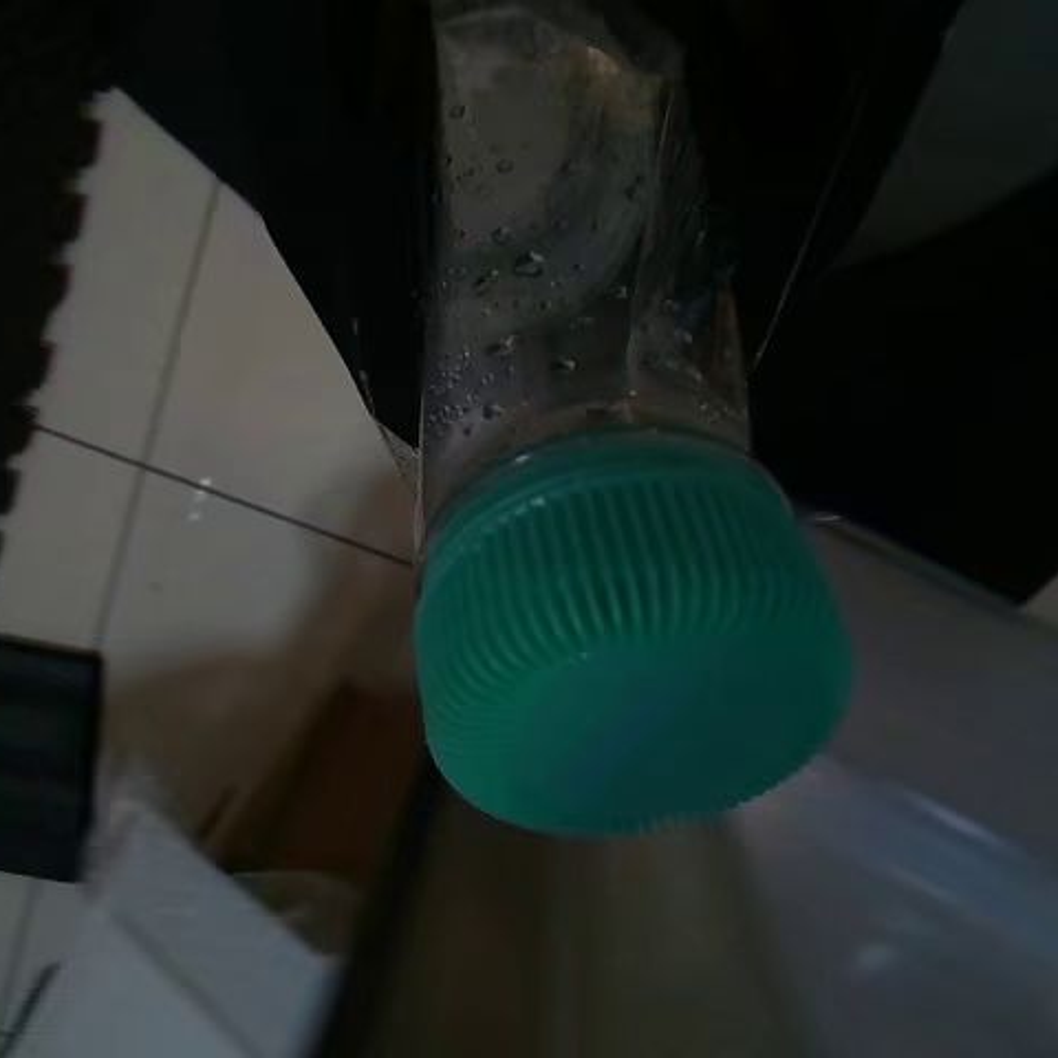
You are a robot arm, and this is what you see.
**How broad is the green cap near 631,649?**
Looks like 29 mm.

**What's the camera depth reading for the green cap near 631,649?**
It's roughly 56 mm from the lens.

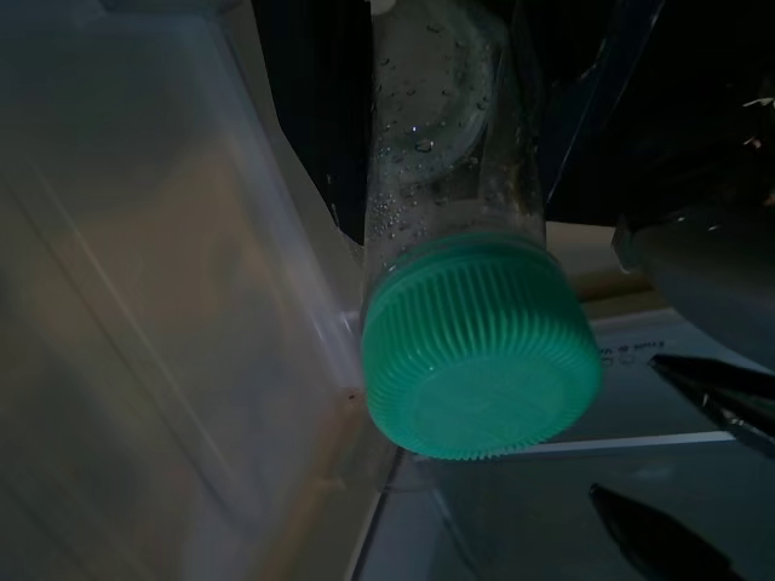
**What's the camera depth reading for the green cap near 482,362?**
It's roughly 58 mm from the lens.

